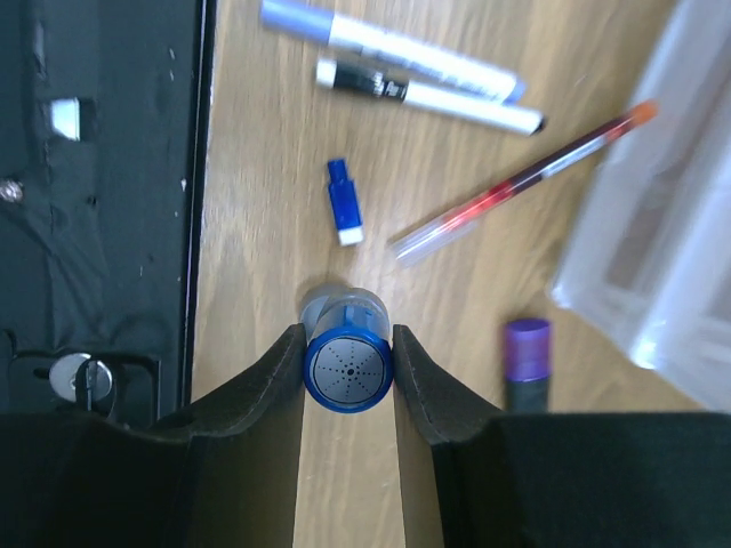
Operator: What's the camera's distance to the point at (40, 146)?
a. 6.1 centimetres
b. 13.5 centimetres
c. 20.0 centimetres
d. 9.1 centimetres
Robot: c
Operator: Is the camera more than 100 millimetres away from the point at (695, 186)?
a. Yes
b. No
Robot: a
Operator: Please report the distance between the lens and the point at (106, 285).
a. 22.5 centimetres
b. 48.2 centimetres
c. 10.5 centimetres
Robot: a
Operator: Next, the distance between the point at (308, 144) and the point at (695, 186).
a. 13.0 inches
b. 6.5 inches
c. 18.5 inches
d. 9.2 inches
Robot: b
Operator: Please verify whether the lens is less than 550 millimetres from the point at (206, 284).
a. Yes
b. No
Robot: a
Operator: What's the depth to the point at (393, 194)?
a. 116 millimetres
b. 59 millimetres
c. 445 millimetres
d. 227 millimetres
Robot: d
